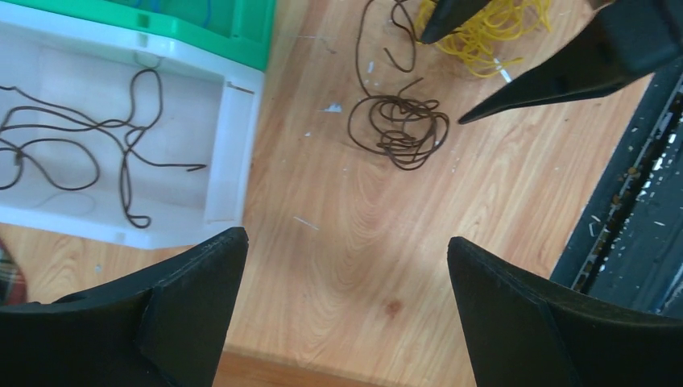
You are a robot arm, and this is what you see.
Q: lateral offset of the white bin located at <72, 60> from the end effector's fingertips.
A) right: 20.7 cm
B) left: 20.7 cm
B
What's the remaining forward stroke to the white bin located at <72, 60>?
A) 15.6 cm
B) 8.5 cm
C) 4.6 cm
A
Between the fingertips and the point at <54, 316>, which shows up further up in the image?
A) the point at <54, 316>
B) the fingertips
B
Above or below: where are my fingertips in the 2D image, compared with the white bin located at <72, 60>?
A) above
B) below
B
